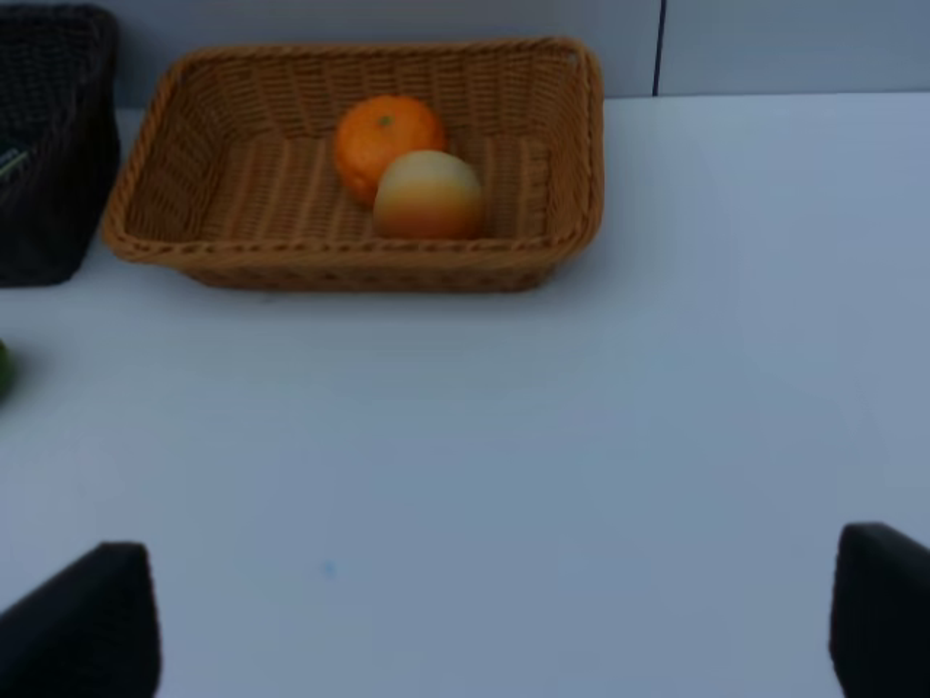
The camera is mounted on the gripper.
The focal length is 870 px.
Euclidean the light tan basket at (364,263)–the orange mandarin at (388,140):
9.8 cm
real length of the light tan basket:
29.7 cm
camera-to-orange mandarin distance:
54.9 cm
